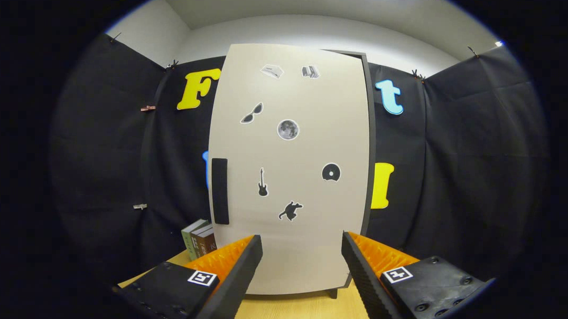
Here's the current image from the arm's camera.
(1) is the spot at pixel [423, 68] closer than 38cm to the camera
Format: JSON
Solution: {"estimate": false}
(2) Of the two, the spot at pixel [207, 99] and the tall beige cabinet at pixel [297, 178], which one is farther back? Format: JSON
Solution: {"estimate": "spot at pixel [207, 99]"}
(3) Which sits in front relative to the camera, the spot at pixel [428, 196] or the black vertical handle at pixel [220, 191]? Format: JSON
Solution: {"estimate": "black vertical handle at pixel [220, 191]"}
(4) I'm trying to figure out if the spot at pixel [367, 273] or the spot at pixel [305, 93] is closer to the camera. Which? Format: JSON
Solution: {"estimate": "spot at pixel [367, 273]"}
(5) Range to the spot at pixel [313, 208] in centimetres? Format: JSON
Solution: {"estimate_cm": 35.4}
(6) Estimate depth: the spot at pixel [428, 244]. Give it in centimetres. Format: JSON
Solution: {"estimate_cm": 73.7}
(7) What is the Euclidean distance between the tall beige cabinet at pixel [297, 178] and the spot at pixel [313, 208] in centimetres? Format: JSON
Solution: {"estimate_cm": 8.3}
